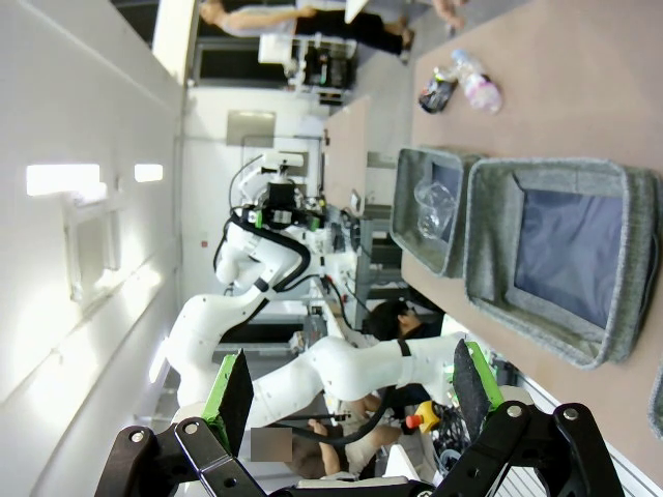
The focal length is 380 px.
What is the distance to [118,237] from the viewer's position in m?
2.970

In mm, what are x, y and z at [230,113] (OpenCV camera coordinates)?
(-1506, -2199, 5322)

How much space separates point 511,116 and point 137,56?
12.545 ft

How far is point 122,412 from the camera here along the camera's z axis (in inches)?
113.98

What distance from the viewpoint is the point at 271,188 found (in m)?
0.707

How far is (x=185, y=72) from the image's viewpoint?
499.5cm

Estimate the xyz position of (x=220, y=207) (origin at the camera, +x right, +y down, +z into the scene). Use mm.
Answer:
(-1616, -748, 5386)

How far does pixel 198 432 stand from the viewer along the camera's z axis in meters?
0.097

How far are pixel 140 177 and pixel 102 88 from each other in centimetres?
128.7

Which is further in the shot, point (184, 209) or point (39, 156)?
point (184, 209)

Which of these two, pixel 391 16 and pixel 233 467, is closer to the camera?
pixel 233 467

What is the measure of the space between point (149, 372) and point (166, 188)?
2347 millimetres

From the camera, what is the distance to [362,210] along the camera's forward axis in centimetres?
177.5

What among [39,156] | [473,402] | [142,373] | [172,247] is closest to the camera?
[473,402]

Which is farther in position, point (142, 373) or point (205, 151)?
point (205, 151)

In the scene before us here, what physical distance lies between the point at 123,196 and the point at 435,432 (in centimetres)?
328.7

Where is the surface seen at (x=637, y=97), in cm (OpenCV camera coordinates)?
(35.8, -18.7, 30.3)

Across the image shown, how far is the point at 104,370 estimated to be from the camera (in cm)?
263.0

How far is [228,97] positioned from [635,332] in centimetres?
591.6

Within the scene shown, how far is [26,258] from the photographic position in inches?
63.90

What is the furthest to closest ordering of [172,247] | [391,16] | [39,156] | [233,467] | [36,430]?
1. [172,247]
2. [391,16]
3. [39,156]
4. [36,430]
5. [233,467]

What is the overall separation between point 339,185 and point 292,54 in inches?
129.90

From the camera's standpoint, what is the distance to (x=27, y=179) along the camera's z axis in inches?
62.66
